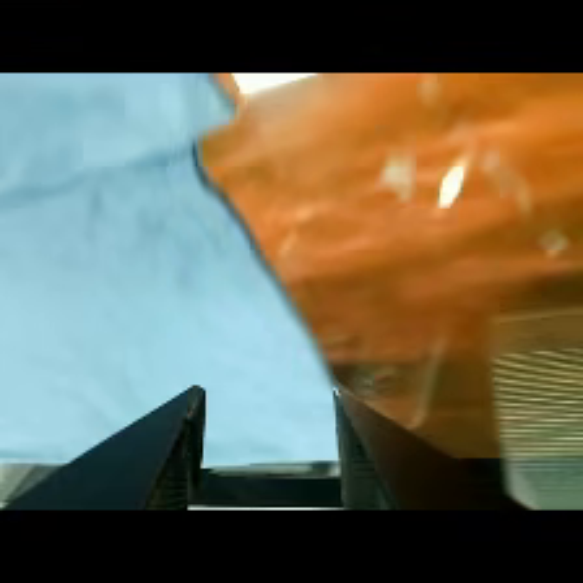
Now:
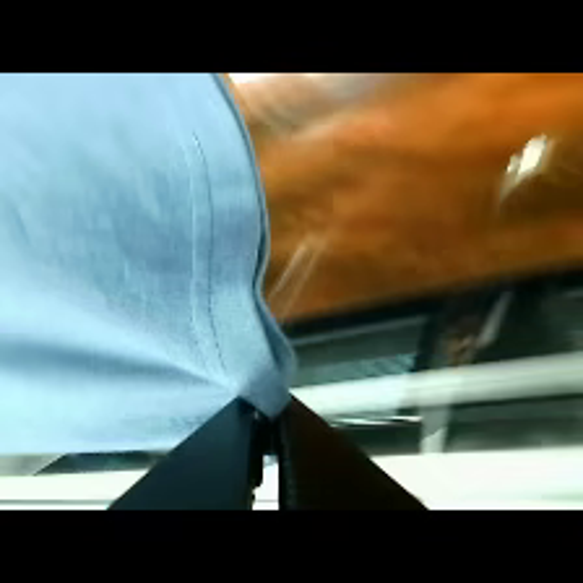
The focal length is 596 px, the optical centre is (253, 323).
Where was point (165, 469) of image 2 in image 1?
on the gripper
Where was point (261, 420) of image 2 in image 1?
on the gripper
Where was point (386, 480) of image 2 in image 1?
on the gripper
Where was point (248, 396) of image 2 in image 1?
on the gripper
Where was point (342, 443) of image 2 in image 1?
on the gripper
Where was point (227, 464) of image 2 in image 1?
on the gripper
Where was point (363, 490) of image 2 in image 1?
on the gripper
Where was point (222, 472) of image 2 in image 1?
on the gripper
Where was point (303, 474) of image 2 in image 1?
on the gripper
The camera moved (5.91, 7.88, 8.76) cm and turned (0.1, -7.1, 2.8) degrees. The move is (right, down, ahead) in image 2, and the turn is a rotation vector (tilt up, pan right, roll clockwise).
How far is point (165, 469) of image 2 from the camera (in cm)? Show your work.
In image 1: it moves with the camera, so can't triangulate
Estimated depth ~ 11.3 cm
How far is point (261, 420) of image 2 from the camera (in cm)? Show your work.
In image 1: it moves with the camera, so can't triangulate
Estimated depth ~ 14.9 cm
